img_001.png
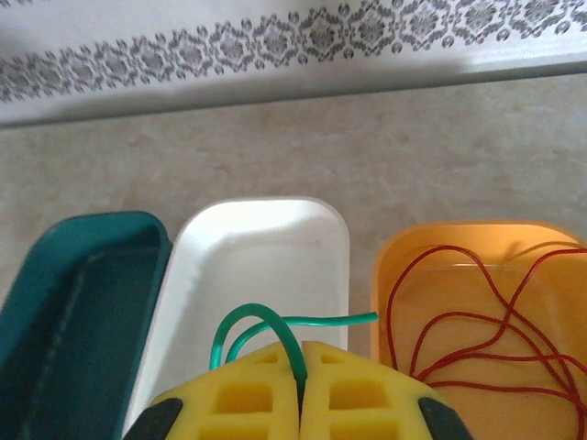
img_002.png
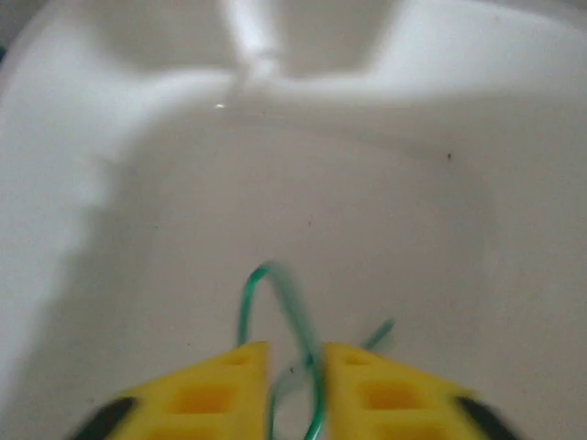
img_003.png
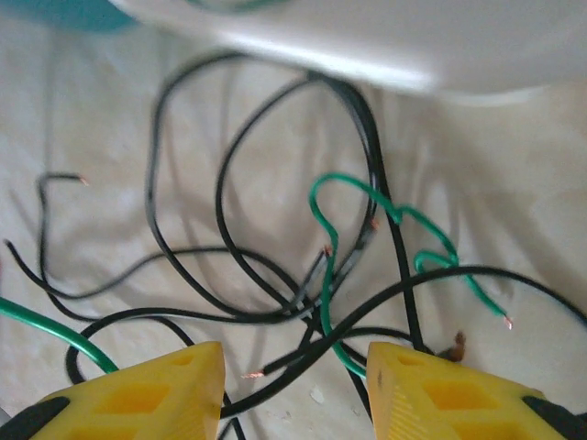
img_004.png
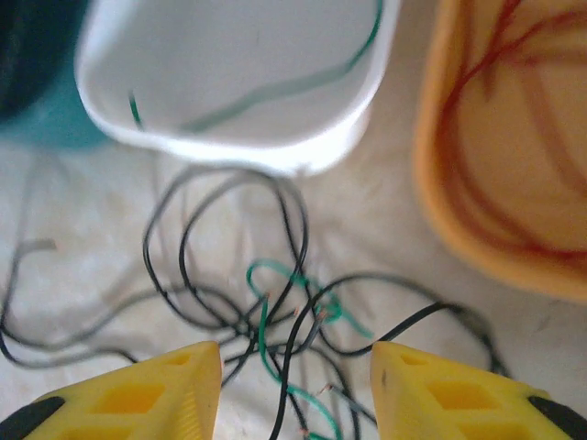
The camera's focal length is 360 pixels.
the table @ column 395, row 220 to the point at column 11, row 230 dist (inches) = 11
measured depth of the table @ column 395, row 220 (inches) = 8
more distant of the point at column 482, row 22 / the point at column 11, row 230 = point at column 11, row 230
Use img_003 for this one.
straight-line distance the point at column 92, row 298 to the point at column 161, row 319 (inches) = 2
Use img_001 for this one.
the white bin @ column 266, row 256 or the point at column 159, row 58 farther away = point at column 159, row 58
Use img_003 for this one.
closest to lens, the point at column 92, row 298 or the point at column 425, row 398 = point at column 425, row 398
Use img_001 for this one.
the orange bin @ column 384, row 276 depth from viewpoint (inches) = 12
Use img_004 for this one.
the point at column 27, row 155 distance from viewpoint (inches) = 11
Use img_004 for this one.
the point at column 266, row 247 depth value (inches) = 9
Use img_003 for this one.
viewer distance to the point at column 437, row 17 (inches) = 5
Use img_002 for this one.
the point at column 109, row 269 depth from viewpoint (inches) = 5
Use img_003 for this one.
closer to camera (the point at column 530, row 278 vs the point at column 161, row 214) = point at column 530, row 278
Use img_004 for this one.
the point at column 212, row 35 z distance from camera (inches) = 10
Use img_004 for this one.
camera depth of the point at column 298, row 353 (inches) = 8
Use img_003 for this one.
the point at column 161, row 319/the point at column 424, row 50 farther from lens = point at column 161, row 319
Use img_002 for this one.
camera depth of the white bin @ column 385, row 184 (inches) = 5
